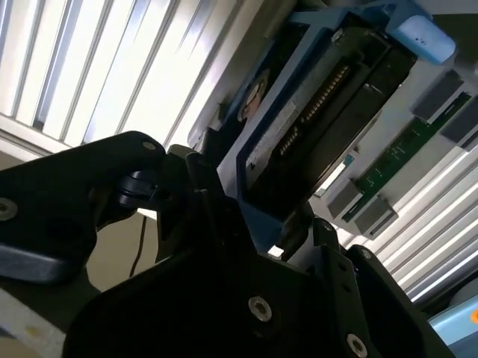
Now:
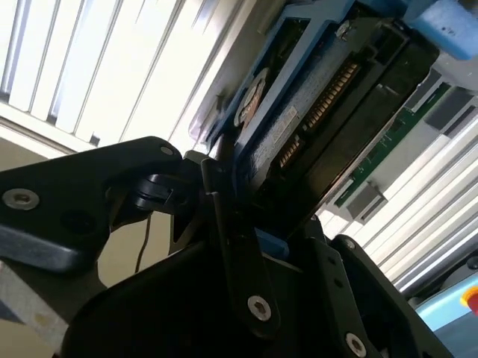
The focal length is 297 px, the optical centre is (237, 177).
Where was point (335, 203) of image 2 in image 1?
[343, 218]
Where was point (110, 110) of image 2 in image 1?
[101, 117]
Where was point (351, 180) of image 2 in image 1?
[360, 194]
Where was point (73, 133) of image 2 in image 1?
[62, 140]
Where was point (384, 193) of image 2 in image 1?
[393, 206]
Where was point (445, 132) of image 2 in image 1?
[463, 145]
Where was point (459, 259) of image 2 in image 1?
[469, 274]
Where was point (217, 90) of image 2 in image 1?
[219, 98]
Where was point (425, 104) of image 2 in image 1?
[442, 116]
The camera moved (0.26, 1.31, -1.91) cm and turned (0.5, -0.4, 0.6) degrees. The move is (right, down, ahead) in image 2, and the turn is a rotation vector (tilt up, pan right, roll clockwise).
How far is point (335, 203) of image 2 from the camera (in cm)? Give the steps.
In image 1: (343, 218)
Lens distortion: small
Corrected for the turn = (343, 218) rotated by (-0.5, 0.4, -0.6) degrees = (346, 220)
Disparity in y = 220 - 203 = 17 px
Pixels from centre = 220 - 177 = 43 px
Depth = (focal length × move down - pixels from centre × move ahead) / disparity = (297 × 1.31 - 43 × (-1.91)) / 17 = (389.07 - (-82.13)) / 17 = 471.2 / 17 = 27.7 cm
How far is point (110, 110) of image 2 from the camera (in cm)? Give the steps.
In image 1: (101, 117)
Lens distortion: small
Corrected for the turn = (101, 117) rotated by (-0.5, 0.4, -0.6) degrees = (103, 121)
Disparity in y = 121 - 110 = 11 px
Pixels from centre = 121 - 177 = -56 px
Depth = (focal length × move down - pixels from centre × move ahead) / disparity = (297 × 1.31 - (-56) × (-1.91)) / 11 = (389.07 - 106.96) / 11 = 282.11 / 11 = 25.6 cm
